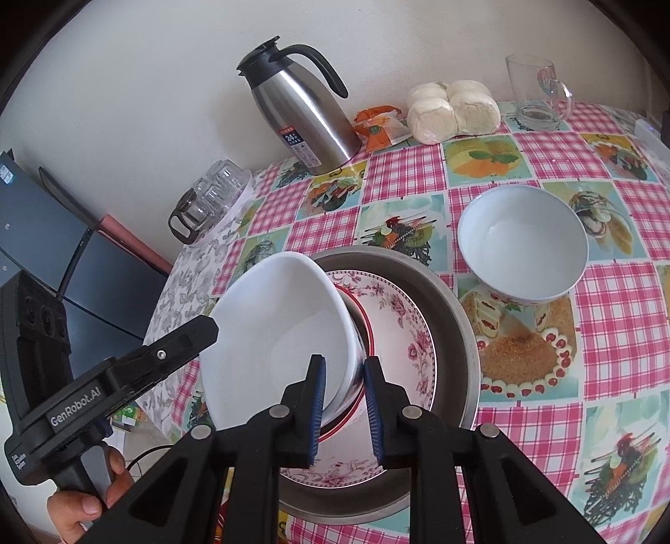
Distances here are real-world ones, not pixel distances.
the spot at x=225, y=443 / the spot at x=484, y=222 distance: 23.9 cm
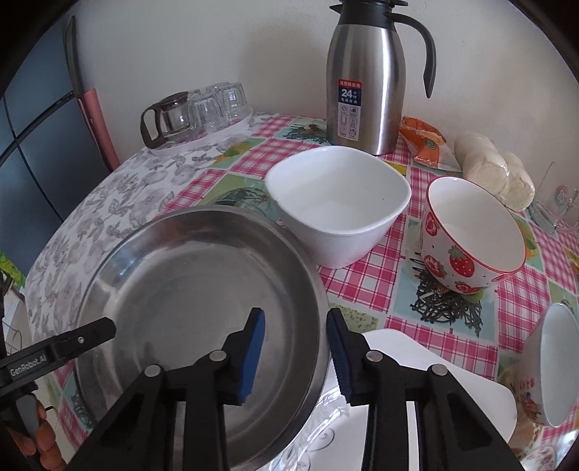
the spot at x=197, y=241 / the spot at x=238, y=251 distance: 4.8 cm
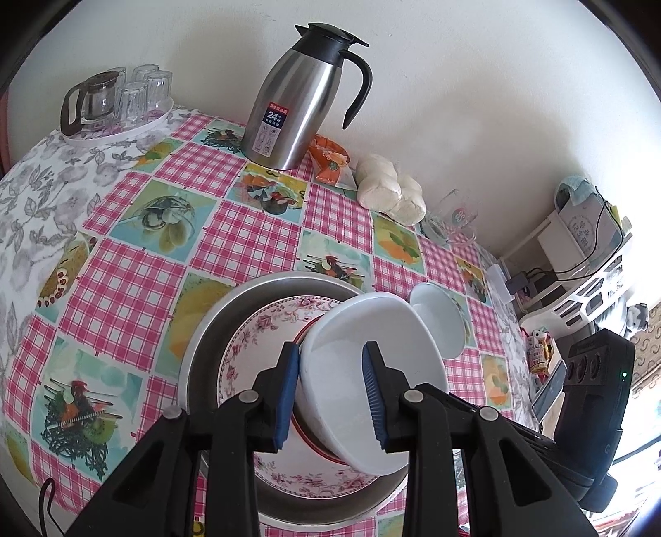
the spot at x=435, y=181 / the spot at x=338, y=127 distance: 28.8 cm
